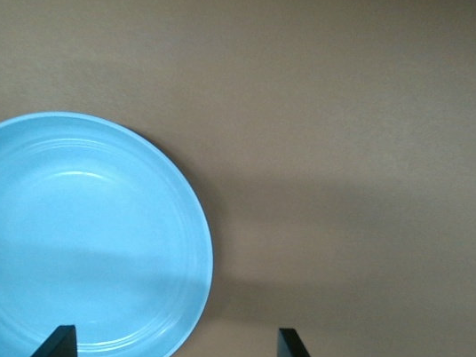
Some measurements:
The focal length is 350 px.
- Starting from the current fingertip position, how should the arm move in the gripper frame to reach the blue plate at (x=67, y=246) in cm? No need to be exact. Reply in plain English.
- Approximately 9 cm to the left, 2 cm up and 9 cm forward.
